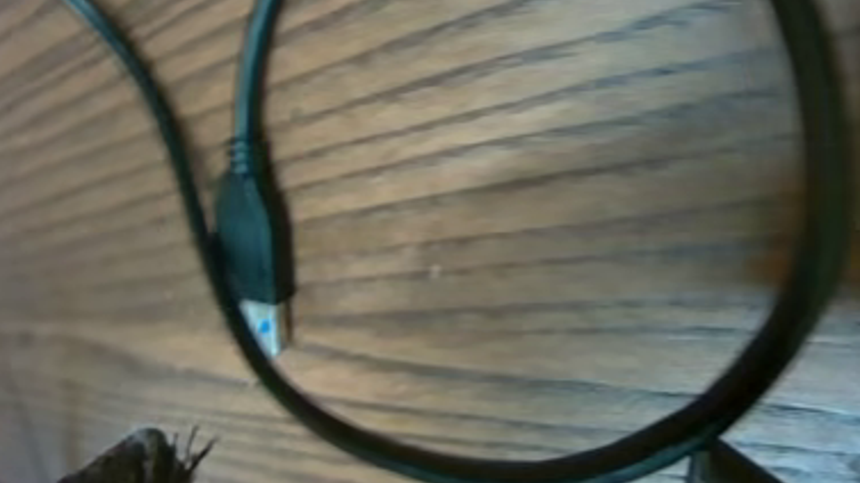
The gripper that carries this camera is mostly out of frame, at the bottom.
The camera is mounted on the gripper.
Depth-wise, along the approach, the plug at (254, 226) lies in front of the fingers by 73 mm.
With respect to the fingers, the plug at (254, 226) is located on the left.
